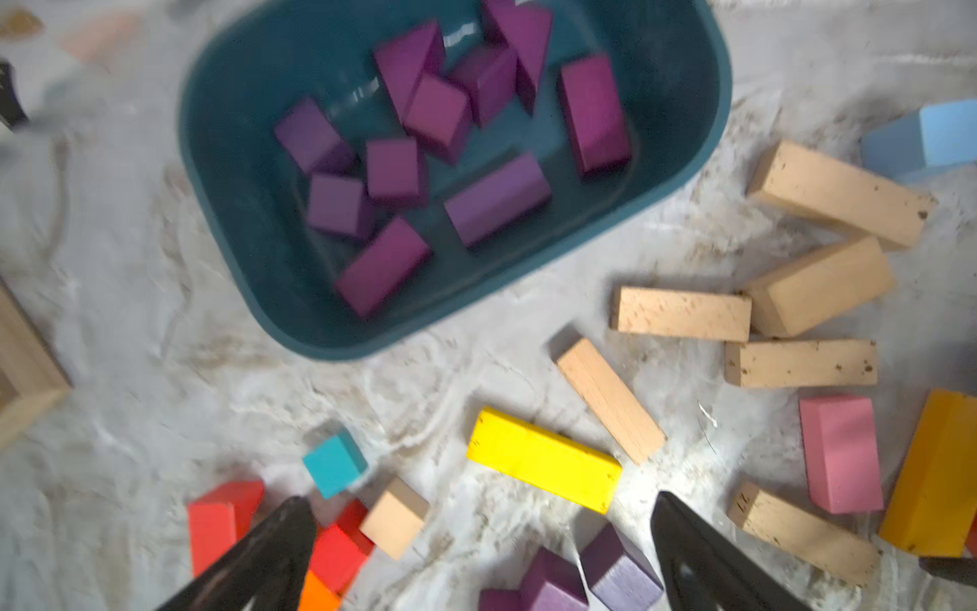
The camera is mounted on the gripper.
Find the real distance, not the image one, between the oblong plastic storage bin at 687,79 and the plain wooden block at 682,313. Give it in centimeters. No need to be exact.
Measured in 3D, the distance from the oblong plastic storage bin at 687,79 to the plain wooden block at 682,313 is 12 centimeters.

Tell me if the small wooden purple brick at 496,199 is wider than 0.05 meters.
no

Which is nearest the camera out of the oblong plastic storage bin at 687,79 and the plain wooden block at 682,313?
Of the oblong plastic storage bin at 687,79 and the plain wooden block at 682,313, nearest the camera position is the oblong plastic storage bin.

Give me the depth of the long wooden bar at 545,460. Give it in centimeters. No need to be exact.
From the lens, the long wooden bar at 545,460 is about 21 centimeters away.

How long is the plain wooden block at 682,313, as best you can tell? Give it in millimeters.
Measured end to end, the plain wooden block at 682,313 is approximately 80 millimeters.

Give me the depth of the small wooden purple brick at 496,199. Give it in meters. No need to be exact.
The distance from the camera to the small wooden purple brick at 496,199 is 0.20 meters.

